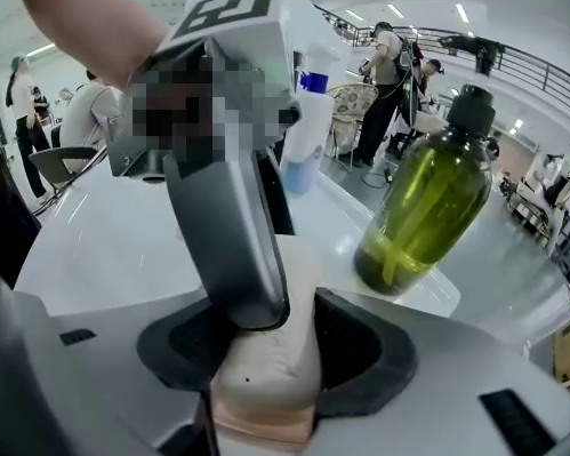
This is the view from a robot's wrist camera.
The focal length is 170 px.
Prompt: Which is at a greater distance from the camera, the spot at pixel x=358, y=50 or the spot at pixel x=334, y=160?
Response: The spot at pixel x=358, y=50

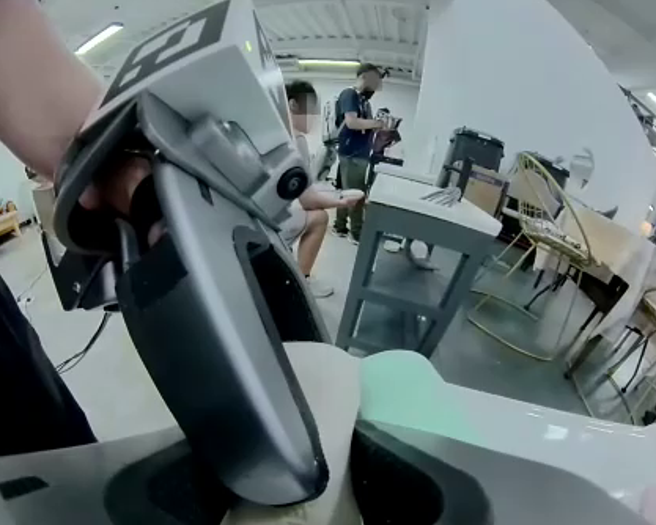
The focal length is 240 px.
Prompt: Which is at a greater distance from the camera, the spot at pixel x=368, y=301 or the spot at pixel x=480, y=128?
Response: The spot at pixel x=480, y=128

